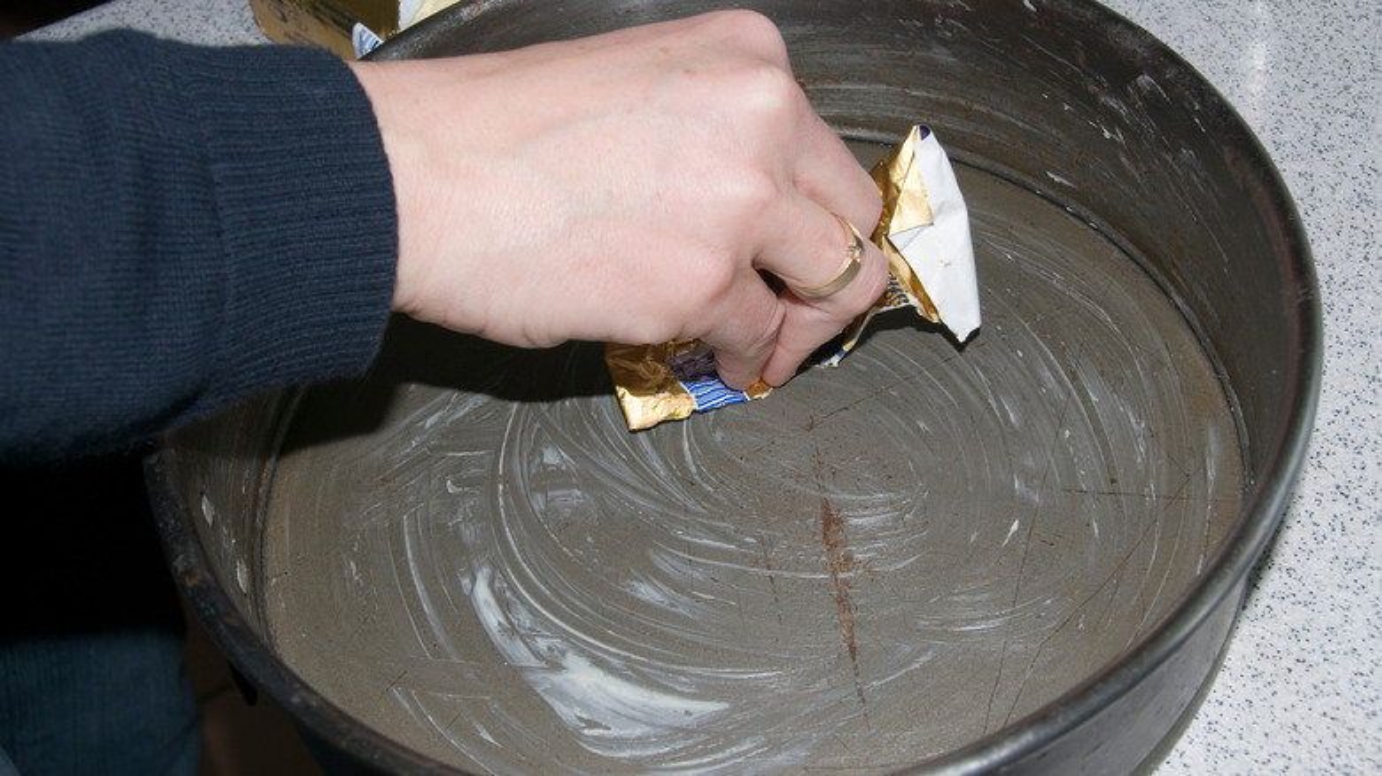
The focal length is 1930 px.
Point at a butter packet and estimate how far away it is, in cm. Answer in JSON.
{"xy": [913, 282], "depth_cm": 49.7}
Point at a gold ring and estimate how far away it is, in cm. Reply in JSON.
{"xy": [846, 270], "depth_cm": 44.4}
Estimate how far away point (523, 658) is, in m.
0.47
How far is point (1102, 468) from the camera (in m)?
0.49
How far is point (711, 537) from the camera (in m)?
0.48
